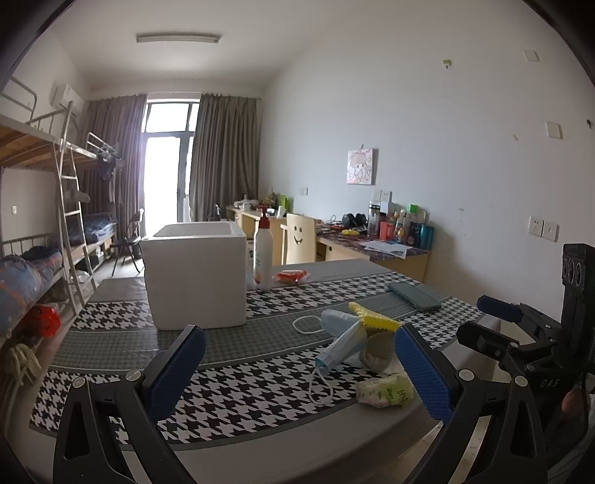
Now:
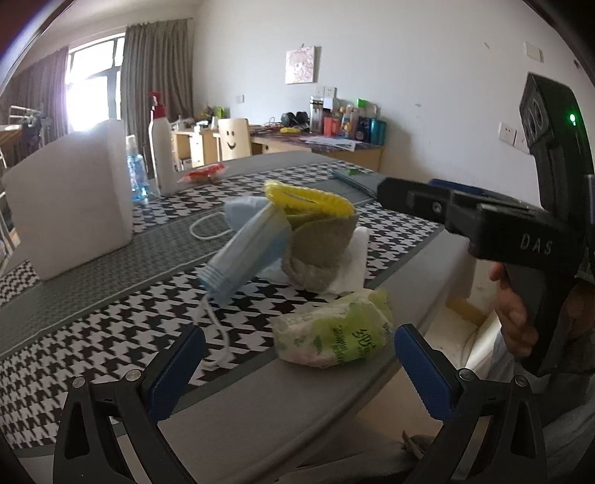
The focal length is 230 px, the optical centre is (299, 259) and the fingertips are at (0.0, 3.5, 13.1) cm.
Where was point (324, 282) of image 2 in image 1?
[382, 367]
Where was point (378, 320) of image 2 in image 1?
[411, 385]
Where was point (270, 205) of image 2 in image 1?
[360, 323]
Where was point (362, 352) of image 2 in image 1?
[400, 400]
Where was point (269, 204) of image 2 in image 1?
[360, 322]
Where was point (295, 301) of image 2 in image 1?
[365, 376]
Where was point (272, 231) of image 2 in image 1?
[358, 338]
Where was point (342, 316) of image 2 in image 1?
[392, 383]
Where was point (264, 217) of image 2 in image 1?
[355, 329]
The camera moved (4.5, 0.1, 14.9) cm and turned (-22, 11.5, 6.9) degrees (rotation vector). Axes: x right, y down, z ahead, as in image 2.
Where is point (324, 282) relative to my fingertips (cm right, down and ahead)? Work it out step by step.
Match in image 1: (382, 367)
Lens distortion: too large to triangulate
Depth ≈ 18.7 cm
Right of the camera = (x - centre x) × depth / focal length = (324 - 299) × 18.7 / 230 = 2.0 cm
Down from the camera = (y - centre y) × depth / focal length = (282 - 259) × 18.7 / 230 = 1.9 cm
Offset = (right, down, depth) - fingertips = (2.0, 1.9, 18.7) - (0.0, 3.5, 13.1) = (2.0, -1.6, 5.6) cm
If I closed now, would that point be between the fingertips? no
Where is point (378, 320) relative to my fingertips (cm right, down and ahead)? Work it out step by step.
Match in image 1: (411, 385)
Lens distortion: too large to triangulate
Depth ≈ 13.7 cm
Right of the camera ≈ 5.1 cm
Down from the camera ≈ 3.9 cm
Offset = (right, down, depth) - fingertips = (5.1, 3.9, 13.7) - (0.0, 3.5, 13.1) = (5.1, 0.4, 0.6) cm
If I closed now, would that point be between the fingertips? no
